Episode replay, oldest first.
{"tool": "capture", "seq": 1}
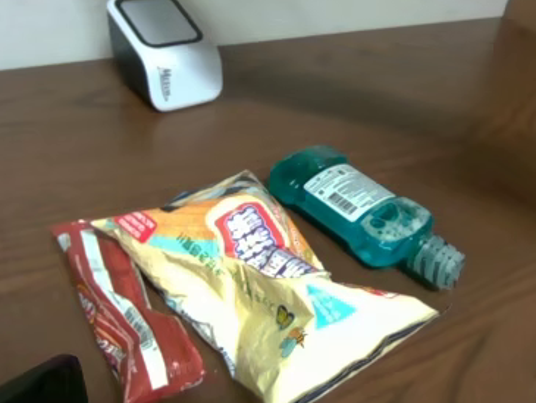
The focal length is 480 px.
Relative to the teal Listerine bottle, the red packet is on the left in the image.
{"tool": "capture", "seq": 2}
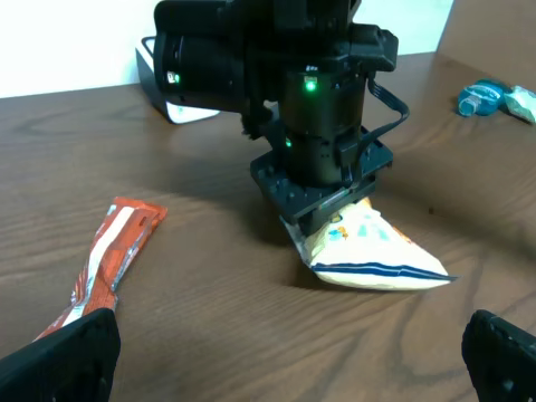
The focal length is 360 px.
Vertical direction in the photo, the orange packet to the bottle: up.
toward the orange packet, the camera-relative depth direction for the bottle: closer
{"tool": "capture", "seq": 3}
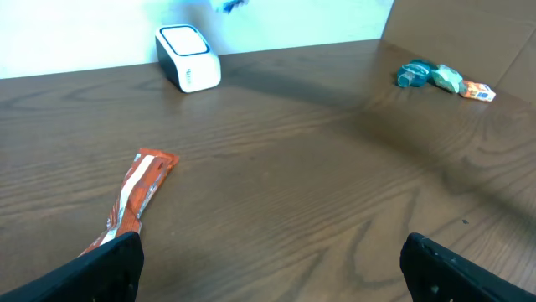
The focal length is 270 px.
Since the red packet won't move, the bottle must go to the left in the image to meet it.
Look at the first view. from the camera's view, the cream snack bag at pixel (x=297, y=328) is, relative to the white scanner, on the right.
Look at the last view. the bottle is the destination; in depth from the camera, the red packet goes farther
